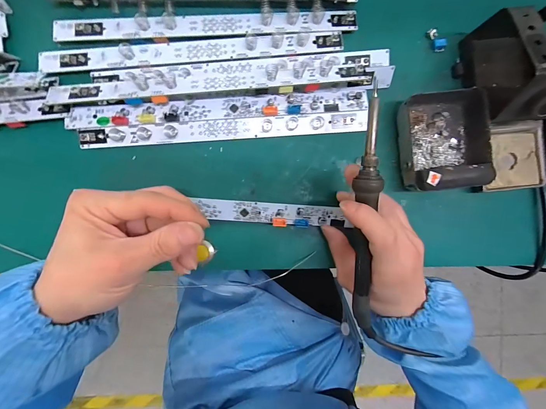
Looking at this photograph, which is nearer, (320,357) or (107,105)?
(107,105)

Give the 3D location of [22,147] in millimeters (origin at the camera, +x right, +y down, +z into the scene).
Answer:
(-247, -56, 261)

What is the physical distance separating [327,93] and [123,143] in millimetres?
206

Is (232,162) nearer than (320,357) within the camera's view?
Yes

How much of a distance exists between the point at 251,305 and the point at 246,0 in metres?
0.360

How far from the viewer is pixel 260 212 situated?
0.265 meters

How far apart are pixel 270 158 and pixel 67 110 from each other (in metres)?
0.198

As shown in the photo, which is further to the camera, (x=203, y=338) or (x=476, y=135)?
(x=203, y=338)

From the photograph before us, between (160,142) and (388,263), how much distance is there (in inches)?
9.23

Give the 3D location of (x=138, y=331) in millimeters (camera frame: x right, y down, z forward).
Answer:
(-545, 515, 1073)

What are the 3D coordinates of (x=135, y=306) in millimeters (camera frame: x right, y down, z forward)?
(-558, 414, 1077)

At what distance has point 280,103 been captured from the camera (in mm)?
262

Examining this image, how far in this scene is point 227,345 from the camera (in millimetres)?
374

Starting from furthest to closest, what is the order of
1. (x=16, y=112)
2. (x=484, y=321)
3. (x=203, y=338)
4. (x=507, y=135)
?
(x=484, y=321) > (x=203, y=338) > (x=507, y=135) > (x=16, y=112)

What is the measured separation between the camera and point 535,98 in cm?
22.7

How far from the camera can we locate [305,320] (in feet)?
1.281

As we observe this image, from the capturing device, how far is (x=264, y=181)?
0.275 metres

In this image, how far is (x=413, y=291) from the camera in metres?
0.237

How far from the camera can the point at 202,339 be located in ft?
1.250

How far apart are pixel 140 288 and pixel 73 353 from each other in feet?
3.289

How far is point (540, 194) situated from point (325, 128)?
0.792 feet

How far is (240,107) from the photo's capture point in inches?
10.21

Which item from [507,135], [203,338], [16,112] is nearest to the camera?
[16,112]
